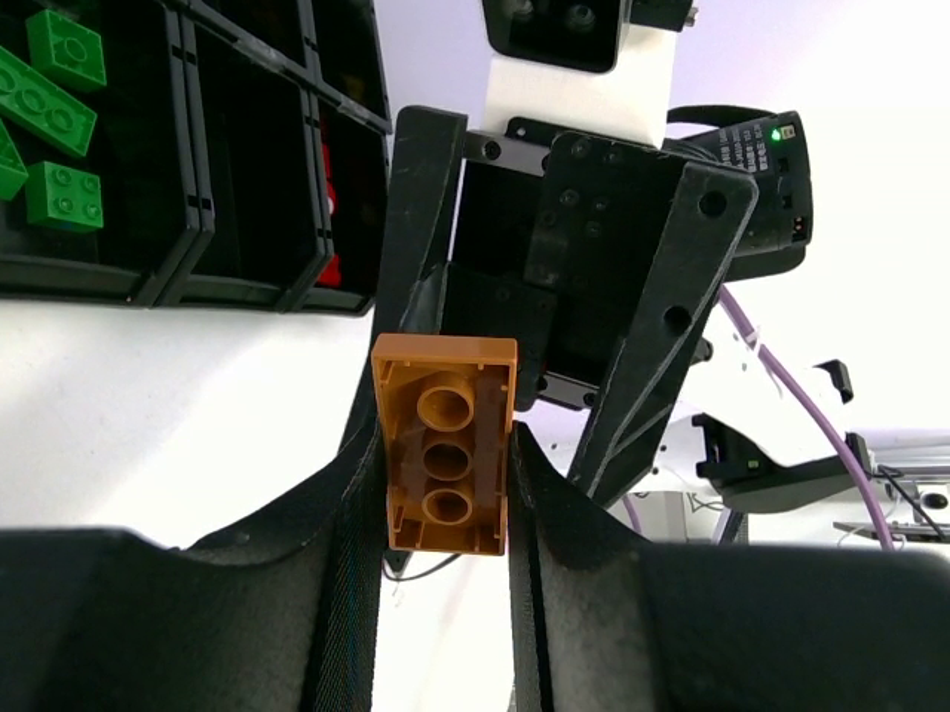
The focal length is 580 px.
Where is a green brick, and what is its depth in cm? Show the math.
Pixel: (64, 196)
Endpoints: (60, 229), (71, 169)
Size in the image = sqrt((71 - 60)^2 + (229 - 169)^2) = 61 px
Actual size ≈ 3.4 cm
Depth = focal length * actual size / size in the image = 580 * 3.4 / 61 = 32.3 cm
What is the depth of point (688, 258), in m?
0.156
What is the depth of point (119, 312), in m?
0.371
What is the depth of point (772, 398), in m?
0.410
